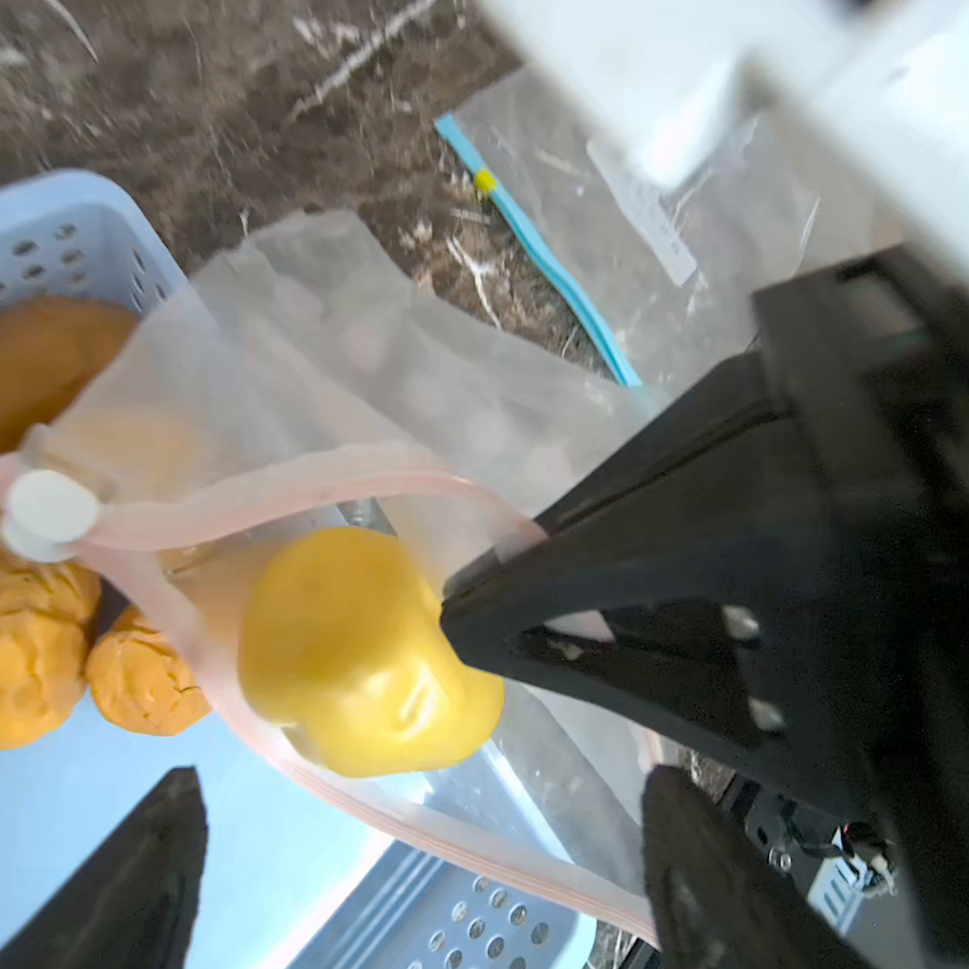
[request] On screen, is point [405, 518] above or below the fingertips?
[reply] In the image, point [405, 518] is above the fingertips.
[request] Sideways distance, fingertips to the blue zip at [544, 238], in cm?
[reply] The lateral shift required before the jaws line up with the blue zip at [544, 238] is 8.4 cm right.
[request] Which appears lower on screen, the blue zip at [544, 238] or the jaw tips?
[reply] In the image, the jaw tips appear lower than the blue zip at [544, 238].
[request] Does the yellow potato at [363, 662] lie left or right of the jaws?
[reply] The side of the gripper that the yellow potato at [363, 662] is on is the left.
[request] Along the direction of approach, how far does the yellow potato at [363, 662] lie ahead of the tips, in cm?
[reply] Along where the gripper points, the separation between its tips and the yellow potato at [363, 662] is 4.4 cm.
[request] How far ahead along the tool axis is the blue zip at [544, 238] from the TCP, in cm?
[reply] The forward distance from the fingertips along the approach axis to the blue zip at [544, 238] is 36.8 cm.
